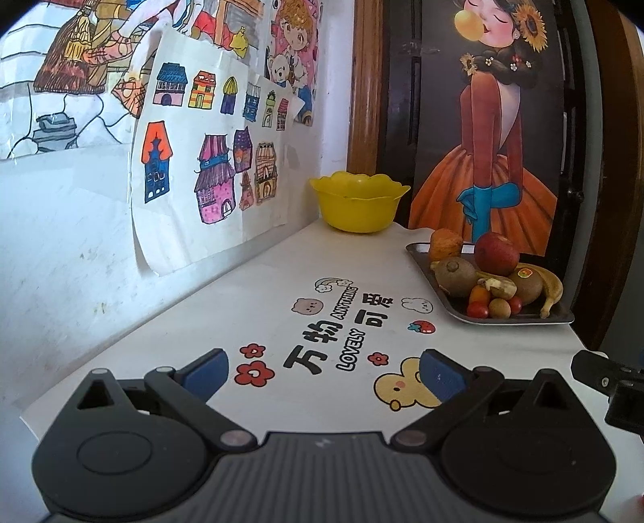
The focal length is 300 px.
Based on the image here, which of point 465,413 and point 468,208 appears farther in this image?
point 468,208

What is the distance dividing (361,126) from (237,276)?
0.522 metres

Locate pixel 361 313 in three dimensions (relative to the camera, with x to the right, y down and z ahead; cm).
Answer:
(4.1, 3.7, 32.7)

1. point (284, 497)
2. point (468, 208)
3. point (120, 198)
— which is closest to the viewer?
point (284, 497)

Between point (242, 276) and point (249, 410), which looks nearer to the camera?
point (249, 410)

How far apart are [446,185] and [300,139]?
0.568 metres

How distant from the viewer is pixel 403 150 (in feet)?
2.896

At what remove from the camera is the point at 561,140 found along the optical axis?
0.767 meters

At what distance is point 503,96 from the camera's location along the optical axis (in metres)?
0.751

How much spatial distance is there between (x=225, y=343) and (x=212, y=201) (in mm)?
185

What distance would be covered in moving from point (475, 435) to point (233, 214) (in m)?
0.388

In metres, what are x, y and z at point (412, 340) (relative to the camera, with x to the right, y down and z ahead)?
(0.087, 0.060, 0.281)

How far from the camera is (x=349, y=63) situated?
627 millimetres

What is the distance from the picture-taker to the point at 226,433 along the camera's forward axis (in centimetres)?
6.1

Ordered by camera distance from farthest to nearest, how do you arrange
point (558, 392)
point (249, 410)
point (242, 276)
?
point (242, 276), point (249, 410), point (558, 392)

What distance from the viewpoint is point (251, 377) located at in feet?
0.715

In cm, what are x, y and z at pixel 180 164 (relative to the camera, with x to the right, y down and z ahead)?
(-15.4, -12.4, 27.8)

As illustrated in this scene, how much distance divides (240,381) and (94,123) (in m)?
0.243

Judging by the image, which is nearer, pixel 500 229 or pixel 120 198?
pixel 120 198

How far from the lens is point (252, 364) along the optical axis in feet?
0.765

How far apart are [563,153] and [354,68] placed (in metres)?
0.853

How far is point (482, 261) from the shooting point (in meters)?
0.371

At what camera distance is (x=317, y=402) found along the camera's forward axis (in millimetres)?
200
